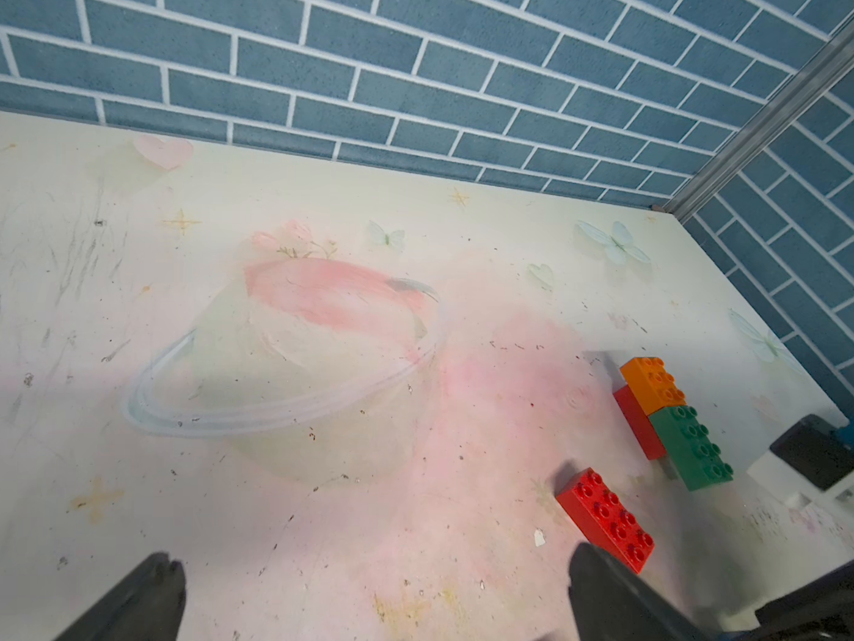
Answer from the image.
> Does the right half of the photo contain more or less of the dark green brick near x=689, y=447 than the left half? Format: JSON
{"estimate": "more"}
> From the camera's view, which side of the gripper, right or left, is the same side the orange brick near x=652, y=380 is on? Format: JSON
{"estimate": "right"}
> To spot the dark green brick near x=689, y=447 near the end of an edge-to-edge sweep of the photo, should the sweep begin at the left or right edge? Format: JSON
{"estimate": "left"}
